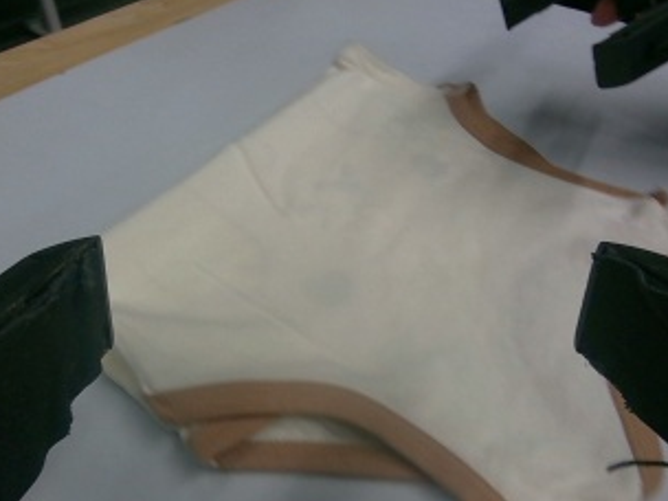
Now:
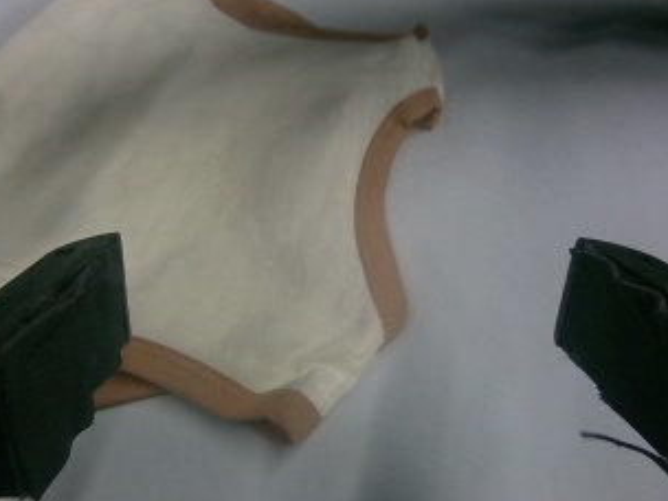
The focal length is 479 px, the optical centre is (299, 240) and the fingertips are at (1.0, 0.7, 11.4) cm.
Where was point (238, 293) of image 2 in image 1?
[499, 407]
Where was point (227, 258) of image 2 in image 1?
[487, 370]
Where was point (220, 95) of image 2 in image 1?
[467, 207]
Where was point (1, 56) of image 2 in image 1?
[274, 120]
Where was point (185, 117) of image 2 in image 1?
[436, 220]
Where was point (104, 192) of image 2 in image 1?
[367, 272]
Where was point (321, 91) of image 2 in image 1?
[568, 229]
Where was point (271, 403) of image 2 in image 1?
out of view
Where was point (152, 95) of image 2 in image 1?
[403, 190]
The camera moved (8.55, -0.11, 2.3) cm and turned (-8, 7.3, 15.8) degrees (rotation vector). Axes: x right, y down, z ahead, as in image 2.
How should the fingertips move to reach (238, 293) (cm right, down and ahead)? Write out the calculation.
Match in image 1: (499, 407)
Lens distortion: small
With the camera's turn undone = (499, 407) rotated by (8, -7.3, -15.8) degrees = (452, 282)
Parallax in x = 452 − 238 = 214 px
Pixels from centre = 452 − 299 = 153 px
Depth = (focal length × move right − pixels from centre × move ahead) / parallax = (479 × 8.55 − 153 × 2.3) / 214 = (4095.45 − 351.9) / 214 = 3743.55 / 214 = 17.5 cm
Right of the camera = (x − centre x) × depth / focal length = (238 − 299) × 17.5 / 479 = -2.2 cm
Down from the camera = (y − centre y) × depth / focal length = (293 − 240) × 17.5 / 479 = 1.9 cm
Offset = (right, down, depth) − fingertips = (-2.2, 1.9, 17.5) − (1.0, 0.7, 11.4) = (-3.2, 1.2, 6.1) cm
Would closing now pinch that exact spot? no
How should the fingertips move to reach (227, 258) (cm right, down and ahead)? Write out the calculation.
Match in image 1: (487, 370)
Lens distortion: small
With the camera's turn undone = (487, 370) rotated by (8, -7.3, -15.8) degrees = (434, 253)
Parallax in x = 434 − 227 = 207 px
Pixels from centre = 434 − 299 = 135 px
Depth = (focal length × move right − pixels from centre × move ahead) / parallax = (479 × 8.55 − 135 × 2.3) / 207 = (4095.45 − 310.5) / 207 = 3784.95 / 207 = 18.3 cm
Right of the camera = (x − centre x) × depth / focal length = (227 − 299) × 18.3 / 479 = -2.8 cm
Down from the camera = (y − centre y) × depth / focal length = (258 − 240) × 18.3 / 479 = 0.7 cm
Offset = (right, down, depth) − fingertips = (-2.8, 0.7, 18.3) − (1.0, 0.7, 11.4) = (-3.8, 0.0, 6.9) cm
Would closing now pinch that exact spot? no
